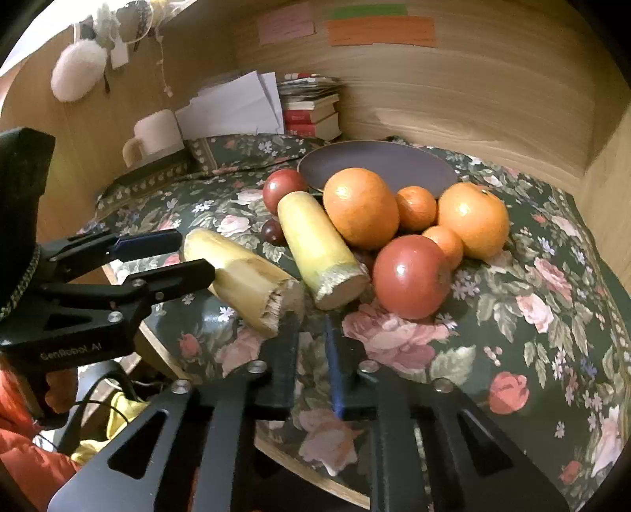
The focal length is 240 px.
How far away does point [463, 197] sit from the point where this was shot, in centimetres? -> Depth: 15 centimetres.
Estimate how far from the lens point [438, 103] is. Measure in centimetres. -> Depth: 32 centimetres.
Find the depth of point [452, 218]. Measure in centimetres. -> The camera is 15 centimetres from point [452, 218].
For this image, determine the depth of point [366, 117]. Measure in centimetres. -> It's roughly 41 centimetres from the lens.
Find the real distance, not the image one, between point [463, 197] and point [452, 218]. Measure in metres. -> Straight line: 0.02 metres.
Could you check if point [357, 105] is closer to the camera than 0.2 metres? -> No
